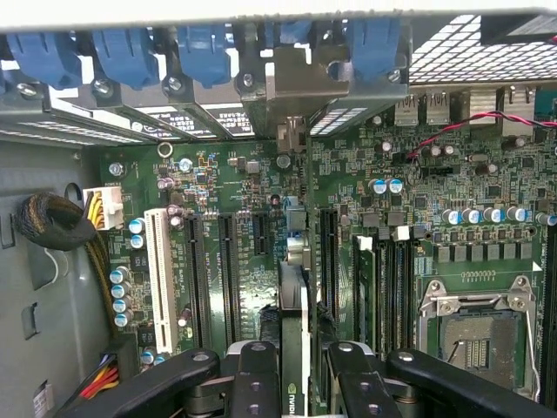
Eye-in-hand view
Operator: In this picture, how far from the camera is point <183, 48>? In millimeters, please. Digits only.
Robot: 81
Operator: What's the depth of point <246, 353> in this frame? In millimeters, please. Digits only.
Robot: 102
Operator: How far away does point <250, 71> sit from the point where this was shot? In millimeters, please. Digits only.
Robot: 95
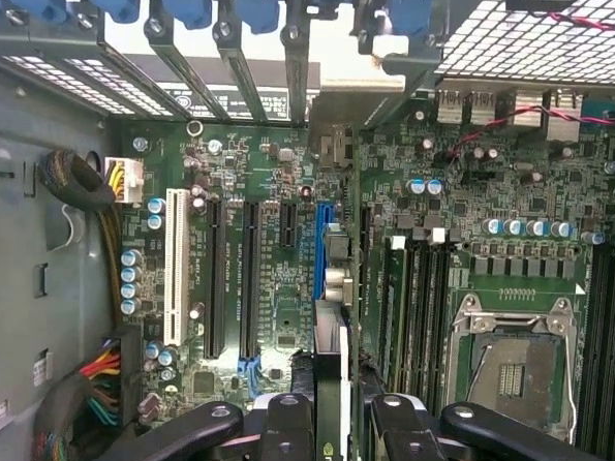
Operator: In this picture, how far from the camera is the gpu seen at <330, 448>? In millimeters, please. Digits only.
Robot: 118
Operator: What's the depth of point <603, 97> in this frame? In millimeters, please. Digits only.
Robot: 210
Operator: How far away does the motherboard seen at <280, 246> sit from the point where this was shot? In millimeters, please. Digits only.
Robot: 227
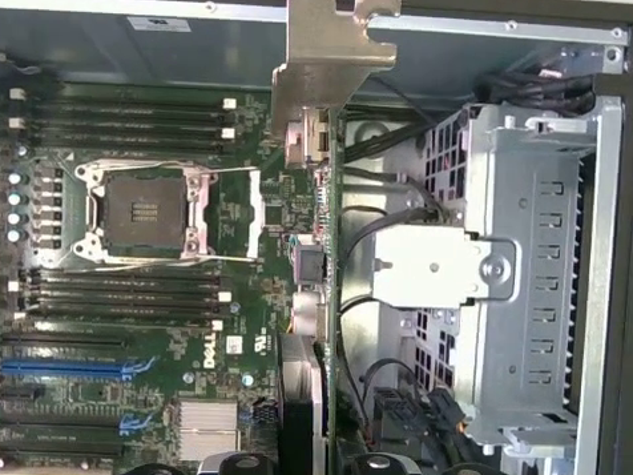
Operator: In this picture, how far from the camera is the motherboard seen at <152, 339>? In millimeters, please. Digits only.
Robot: 376
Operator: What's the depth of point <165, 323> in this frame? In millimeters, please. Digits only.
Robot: 371
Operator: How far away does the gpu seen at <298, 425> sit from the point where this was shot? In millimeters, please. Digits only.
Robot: 131
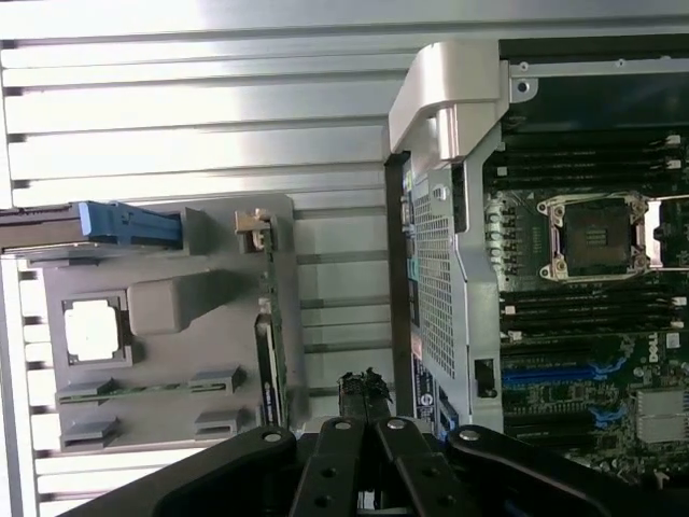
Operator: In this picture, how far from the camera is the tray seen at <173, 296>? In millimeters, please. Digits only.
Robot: 226
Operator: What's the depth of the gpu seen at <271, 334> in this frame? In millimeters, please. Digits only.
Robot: 293
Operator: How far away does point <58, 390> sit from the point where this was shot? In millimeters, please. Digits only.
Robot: 350
